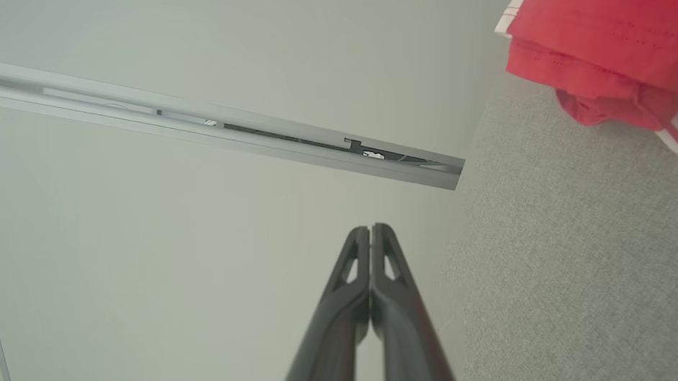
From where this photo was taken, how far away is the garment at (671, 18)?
124 millimetres
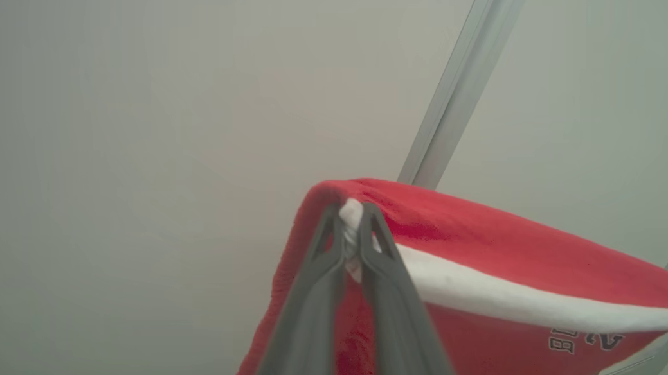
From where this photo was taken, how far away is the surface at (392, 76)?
358 millimetres
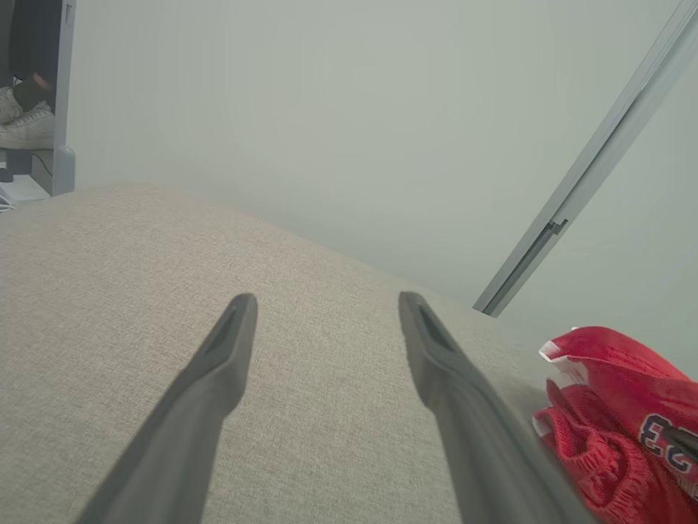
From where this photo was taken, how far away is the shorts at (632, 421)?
249 millimetres
